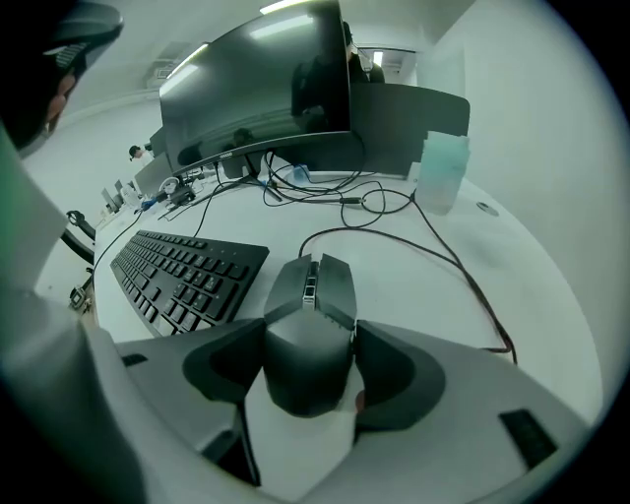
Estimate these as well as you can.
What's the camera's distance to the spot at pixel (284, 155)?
About 415mm from the camera.
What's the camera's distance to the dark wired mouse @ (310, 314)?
About 100mm from the camera.
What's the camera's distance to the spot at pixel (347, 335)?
About 95mm from the camera.
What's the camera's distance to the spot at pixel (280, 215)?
About 255mm from the camera.
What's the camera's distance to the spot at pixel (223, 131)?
About 278mm from the camera.
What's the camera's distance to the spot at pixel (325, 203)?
About 270mm from the camera.
